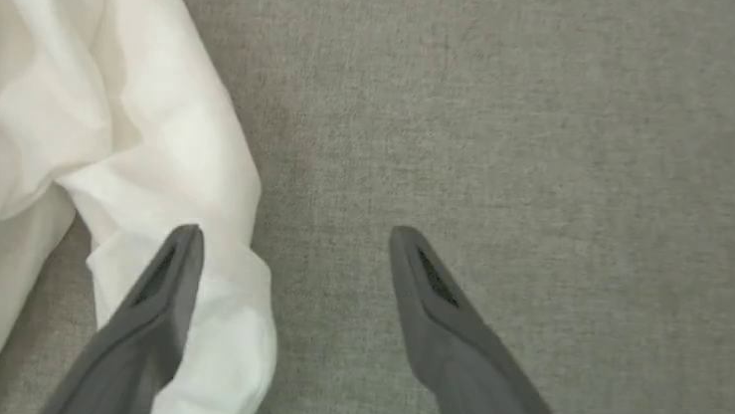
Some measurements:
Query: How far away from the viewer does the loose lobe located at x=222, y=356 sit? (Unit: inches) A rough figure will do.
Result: 5 in
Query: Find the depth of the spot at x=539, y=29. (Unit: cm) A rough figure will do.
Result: 18 cm
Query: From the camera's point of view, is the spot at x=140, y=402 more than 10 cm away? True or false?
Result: false
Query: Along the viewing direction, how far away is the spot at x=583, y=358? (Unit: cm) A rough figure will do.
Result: 15 cm
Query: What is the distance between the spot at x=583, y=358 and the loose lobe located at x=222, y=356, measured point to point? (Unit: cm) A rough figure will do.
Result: 10 cm
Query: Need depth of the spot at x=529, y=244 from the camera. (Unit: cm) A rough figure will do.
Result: 16 cm
